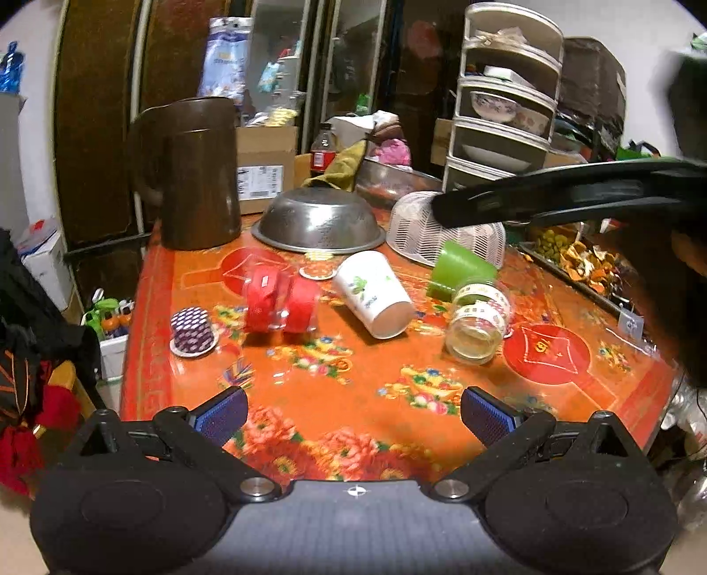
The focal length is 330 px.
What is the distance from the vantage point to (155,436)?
0.082 meters

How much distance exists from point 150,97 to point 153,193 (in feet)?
2.175

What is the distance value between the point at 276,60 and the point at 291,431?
3.993ft

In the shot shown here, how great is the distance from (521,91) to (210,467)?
2.494 ft

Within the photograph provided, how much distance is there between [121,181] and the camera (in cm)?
84.9

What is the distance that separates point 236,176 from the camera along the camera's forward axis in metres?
0.529

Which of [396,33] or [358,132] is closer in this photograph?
[358,132]

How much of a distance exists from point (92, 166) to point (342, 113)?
3.203ft

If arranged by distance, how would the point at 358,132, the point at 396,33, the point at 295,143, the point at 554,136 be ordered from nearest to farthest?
1. the point at 295,143
2. the point at 358,132
3. the point at 554,136
4. the point at 396,33

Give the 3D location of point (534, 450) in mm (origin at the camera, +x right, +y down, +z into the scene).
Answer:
(50, 38, 76)

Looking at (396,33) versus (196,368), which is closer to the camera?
(196,368)

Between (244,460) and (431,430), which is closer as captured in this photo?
(244,460)

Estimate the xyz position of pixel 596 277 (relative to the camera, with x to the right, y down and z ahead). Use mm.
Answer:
(485, -73, 524)

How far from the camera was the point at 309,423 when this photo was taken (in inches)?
10.20

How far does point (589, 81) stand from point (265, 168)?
1124 mm

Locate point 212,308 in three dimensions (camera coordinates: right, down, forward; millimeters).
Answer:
(-172, -6, 377)

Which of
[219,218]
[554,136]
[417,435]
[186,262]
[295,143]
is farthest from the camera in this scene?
[554,136]

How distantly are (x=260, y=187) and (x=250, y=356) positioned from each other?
0.484 metres

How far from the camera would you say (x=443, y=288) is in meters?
0.436

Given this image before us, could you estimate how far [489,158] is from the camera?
0.641 m

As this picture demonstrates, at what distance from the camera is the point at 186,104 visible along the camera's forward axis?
0.396 metres

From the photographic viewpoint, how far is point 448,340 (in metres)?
0.335

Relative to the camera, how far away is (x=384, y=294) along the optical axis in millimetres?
333
